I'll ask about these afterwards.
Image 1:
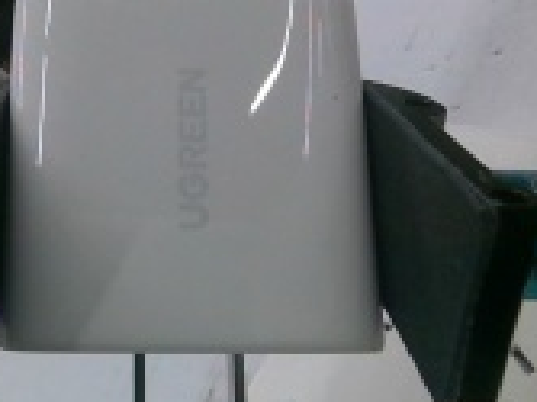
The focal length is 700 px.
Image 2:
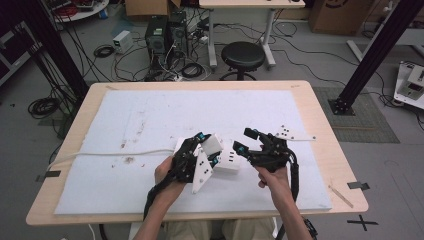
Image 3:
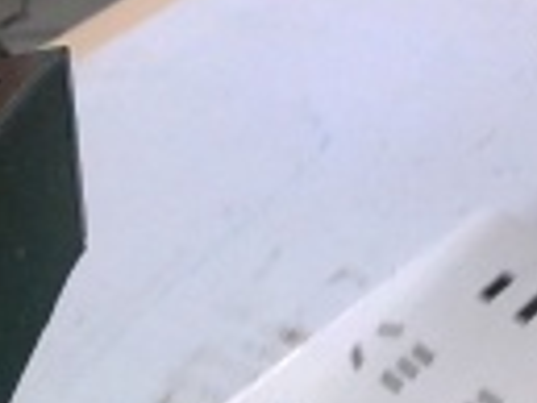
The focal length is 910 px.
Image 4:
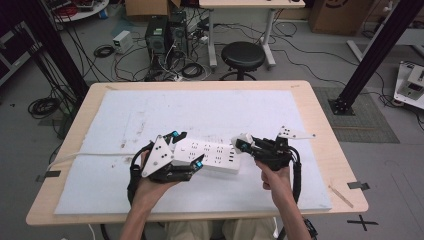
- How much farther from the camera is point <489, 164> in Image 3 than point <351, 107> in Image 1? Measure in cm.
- 29.3 centimetres.
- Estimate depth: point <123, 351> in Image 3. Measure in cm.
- 34.3 centimetres.
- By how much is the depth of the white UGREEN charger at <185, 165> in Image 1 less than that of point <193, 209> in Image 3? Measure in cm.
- 32.1 centimetres.
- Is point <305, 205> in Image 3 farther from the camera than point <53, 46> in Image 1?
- Yes.
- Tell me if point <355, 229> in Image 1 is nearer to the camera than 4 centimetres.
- No.
